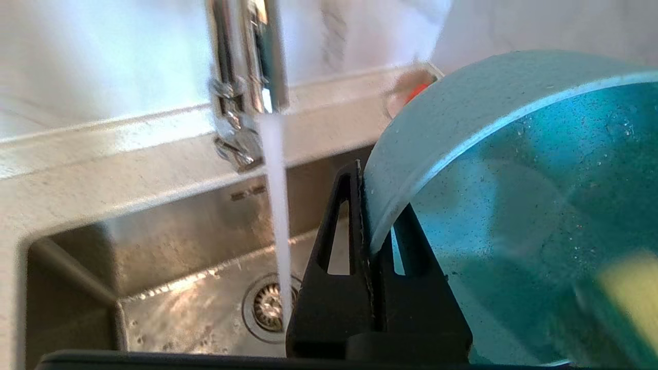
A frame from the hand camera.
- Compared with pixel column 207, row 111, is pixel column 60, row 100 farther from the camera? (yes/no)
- No.
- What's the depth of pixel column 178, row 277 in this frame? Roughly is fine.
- Maybe 55 cm.
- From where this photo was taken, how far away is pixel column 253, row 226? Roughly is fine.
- That's 54 cm.
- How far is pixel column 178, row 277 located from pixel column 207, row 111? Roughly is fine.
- They're about 28 cm apart.
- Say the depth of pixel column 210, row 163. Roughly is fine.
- About 45 cm.
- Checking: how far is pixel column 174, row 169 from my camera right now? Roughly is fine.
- Close to 44 cm.
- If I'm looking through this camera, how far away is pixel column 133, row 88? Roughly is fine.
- Somewhere near 41 cm.
